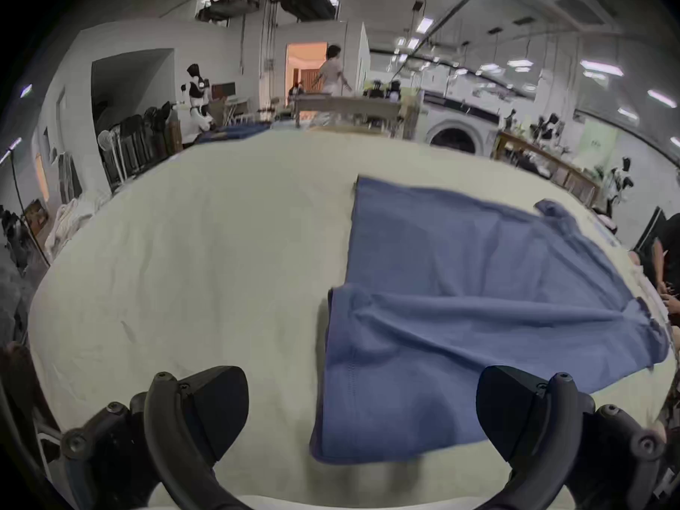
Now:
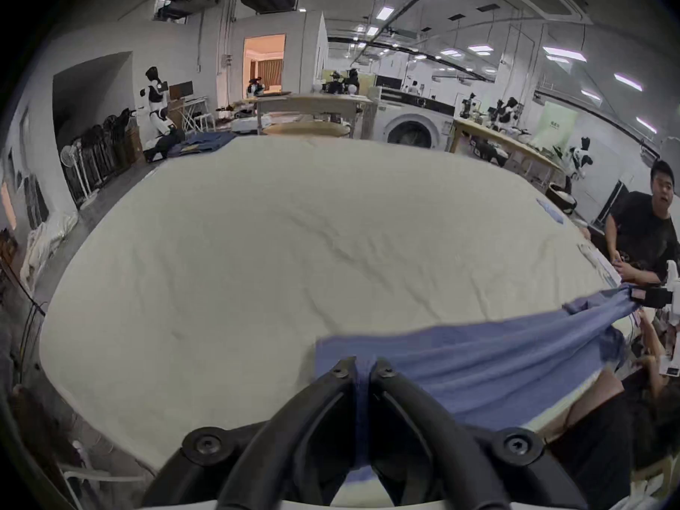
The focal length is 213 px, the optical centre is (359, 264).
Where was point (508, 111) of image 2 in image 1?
[550, 128]
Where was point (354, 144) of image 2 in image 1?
[393, 143]
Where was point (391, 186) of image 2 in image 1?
[437, 184]
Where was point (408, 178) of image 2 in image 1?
[456, 179]
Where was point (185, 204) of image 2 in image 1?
[194, 185]
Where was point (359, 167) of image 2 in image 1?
[399, 162]
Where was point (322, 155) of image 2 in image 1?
[358, 148]
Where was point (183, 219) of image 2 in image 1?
[186, 199]
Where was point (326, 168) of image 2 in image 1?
[361, 159]
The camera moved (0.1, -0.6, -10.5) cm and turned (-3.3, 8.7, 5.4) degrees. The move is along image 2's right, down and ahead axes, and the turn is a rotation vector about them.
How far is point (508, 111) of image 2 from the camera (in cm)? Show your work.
Same point in image 1: (550, 128)
Lens distortion: too large to triangulate
Estimated depth ≈ 274.3 cm
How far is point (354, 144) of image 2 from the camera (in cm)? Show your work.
Same point in image 1: (393, 143)
Lens distortion: too large to triangulate
Estimated depth ≈ 81.3 cm
